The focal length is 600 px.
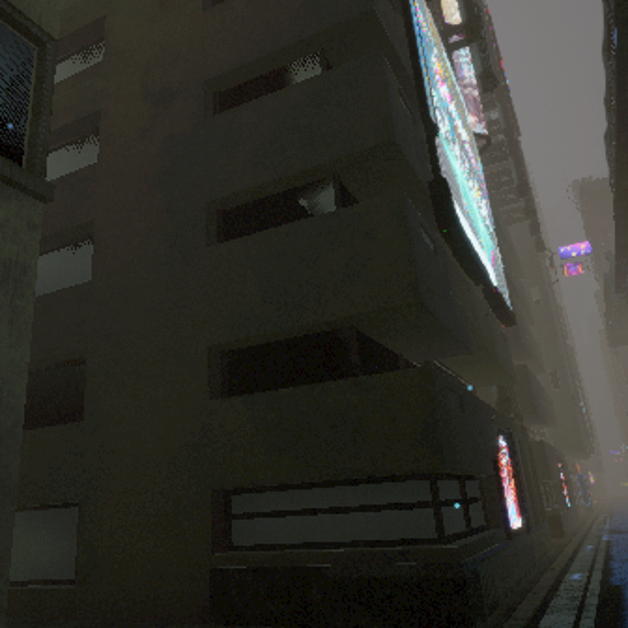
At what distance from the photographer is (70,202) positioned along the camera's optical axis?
13.7m

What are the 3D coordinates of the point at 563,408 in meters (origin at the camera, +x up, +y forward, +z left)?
(-6.09, 41.11, -16.33)

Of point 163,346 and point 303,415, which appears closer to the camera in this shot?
point 303,415

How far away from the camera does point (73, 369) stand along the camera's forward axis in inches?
517

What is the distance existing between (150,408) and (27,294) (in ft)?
13.0

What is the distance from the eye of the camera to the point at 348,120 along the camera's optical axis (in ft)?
35.8

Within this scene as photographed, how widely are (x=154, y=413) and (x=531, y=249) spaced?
1524 inches

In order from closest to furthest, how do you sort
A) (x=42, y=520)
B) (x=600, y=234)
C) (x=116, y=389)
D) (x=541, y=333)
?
(x=116, y=389)
(x=42, y=520)
(x=541, y=333)
(x=600, y=234)

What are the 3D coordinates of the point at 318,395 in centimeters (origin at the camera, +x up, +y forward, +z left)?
(-129, 985, -4)

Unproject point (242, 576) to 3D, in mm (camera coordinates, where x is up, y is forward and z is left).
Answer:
(-4065, 9558, 1157)

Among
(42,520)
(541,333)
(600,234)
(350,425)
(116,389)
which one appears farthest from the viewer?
(600,234)

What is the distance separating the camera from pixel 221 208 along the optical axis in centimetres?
1221

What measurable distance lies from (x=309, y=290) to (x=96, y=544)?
6.07 m

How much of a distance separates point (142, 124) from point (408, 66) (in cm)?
624

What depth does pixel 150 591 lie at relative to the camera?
10.3m

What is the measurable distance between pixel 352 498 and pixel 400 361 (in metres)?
3.79

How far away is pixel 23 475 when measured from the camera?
39.9 ft

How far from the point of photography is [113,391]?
460 inches

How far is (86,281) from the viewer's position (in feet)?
44.8

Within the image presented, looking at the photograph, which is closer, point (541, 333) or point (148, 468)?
point (148, 468)

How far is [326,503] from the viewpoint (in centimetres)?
989

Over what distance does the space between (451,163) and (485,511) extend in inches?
310

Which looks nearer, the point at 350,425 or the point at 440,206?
the point at 350,425
